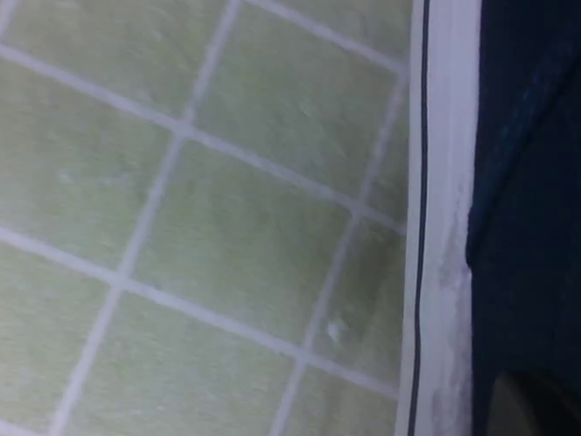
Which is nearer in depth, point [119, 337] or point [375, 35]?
Point [119, 337] is nearer.
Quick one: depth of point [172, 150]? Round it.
It's 20 centimeters away.
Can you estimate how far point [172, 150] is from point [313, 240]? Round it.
About 4 centimeters.
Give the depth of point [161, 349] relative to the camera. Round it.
Roughly 19 centimeters from the viewpoint.
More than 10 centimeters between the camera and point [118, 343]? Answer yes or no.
yes
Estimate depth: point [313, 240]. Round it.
Close to 21 centimeters.
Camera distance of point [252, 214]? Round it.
The camera is 21 centimeters from point [252, 214].
